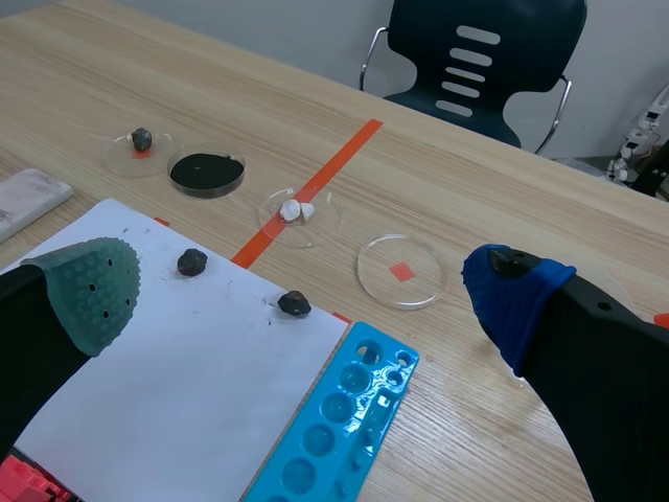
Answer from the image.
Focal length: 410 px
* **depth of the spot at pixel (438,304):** 397 millimeters
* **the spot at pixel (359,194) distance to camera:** 490 millimeters
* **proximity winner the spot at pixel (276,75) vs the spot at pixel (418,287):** The spot at pixel (418,287)
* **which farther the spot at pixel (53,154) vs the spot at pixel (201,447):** The spot at pixel (53,154)
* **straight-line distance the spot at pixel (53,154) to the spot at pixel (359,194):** 370 millimeters
